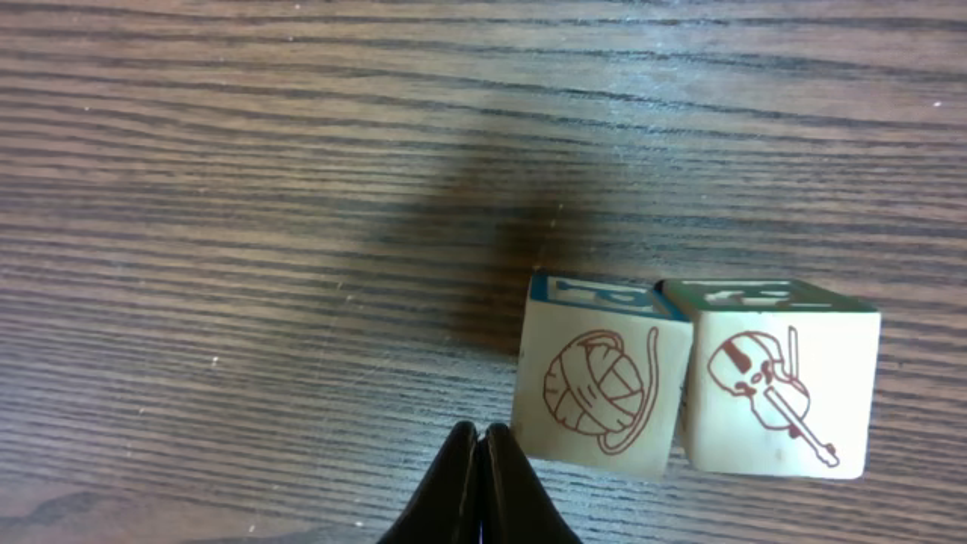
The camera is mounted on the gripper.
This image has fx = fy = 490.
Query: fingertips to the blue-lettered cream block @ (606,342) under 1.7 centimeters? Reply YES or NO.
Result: NO
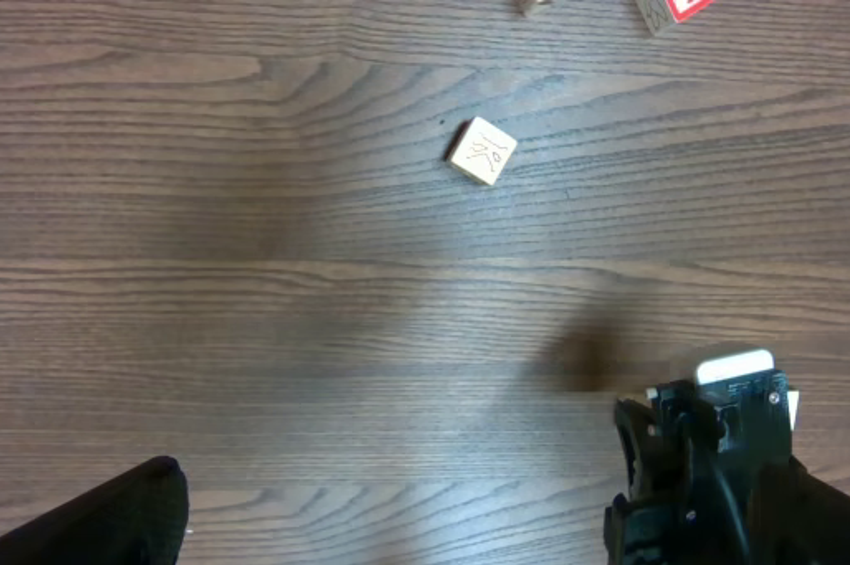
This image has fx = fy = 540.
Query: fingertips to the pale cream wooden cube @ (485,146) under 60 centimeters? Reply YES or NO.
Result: YES
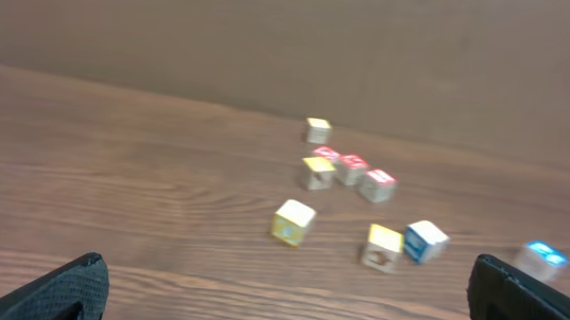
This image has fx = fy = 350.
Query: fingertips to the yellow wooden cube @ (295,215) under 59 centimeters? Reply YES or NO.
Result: YES
